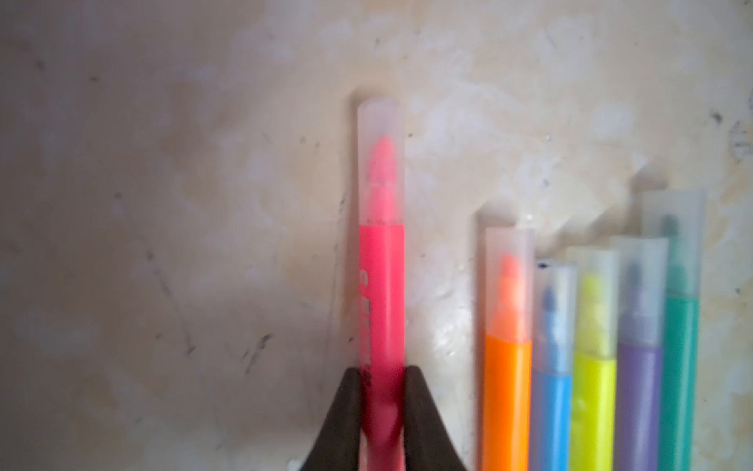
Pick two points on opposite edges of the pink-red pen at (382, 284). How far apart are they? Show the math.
Real size ≈ 1.4 cm
Opposite edges: (359, 284), (404, 284)
Size in pixels = 404 - 359 = 45 px
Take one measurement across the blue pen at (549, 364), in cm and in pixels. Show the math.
Real size ≈ 1.3 cm
Opposite edges: (532, 364), (572, 366)
Size in pixels = sqrt((572 - 532)^2 + (366 - 364)^2) = 40 px
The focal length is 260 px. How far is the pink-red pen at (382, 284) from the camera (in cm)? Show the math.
Distance = focal length * real size / size in pixels = 260 * 1.4 / 45 = 8.1 cm
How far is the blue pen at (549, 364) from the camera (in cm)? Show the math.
Distance = focal length * real size / size in pixels = 260 * 1.3 / 40 = 8.4 cm
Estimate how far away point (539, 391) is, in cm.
9.3
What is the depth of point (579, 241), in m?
0.102
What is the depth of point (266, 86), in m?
0.088
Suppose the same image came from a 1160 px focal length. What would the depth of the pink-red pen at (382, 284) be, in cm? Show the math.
Distance = focal length * real size / size in pixels = 1160 * 1.4 / 45 = 36.1 cm
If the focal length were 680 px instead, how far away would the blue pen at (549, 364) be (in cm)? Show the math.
Distance = focal length * real size / size in pixels = 680 * 1.3 / 40 = 22.1 cm
